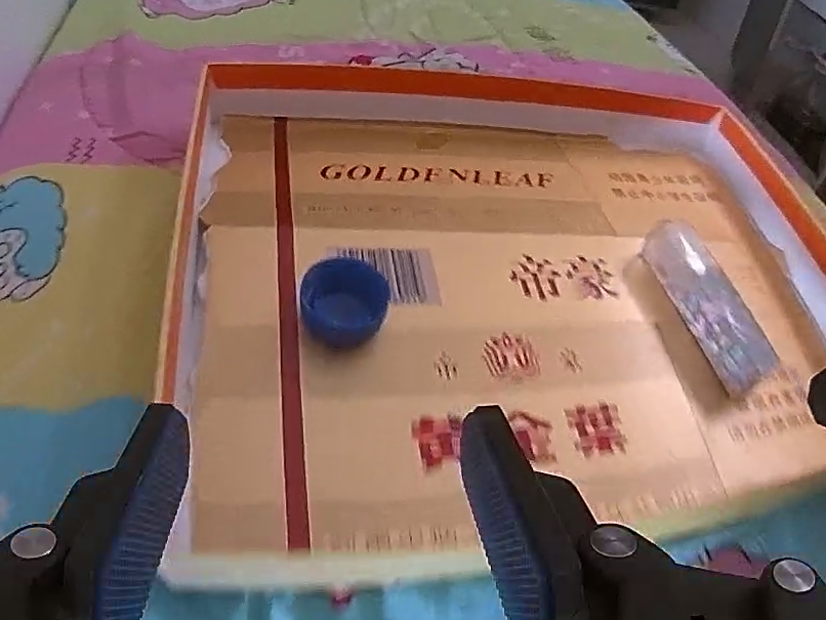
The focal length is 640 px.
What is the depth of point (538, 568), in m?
0.07
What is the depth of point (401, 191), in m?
0.28
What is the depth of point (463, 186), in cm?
28.5
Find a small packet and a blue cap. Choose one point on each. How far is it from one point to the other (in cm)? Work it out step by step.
Small packet: pixel (697, 285), depth ≈ 22.8 cm
Blue cap: pixel (343, 298), depth ≈ 22.0 cm
Gap in the image plane ≈ 14.5 cm
Depth gap = 22.8 - 22.0 = 0.8 cm
Straight-line distance = √(gap in the image plane² + depth gap²) = √(14.5² + 0.8²) = 14.5 cm
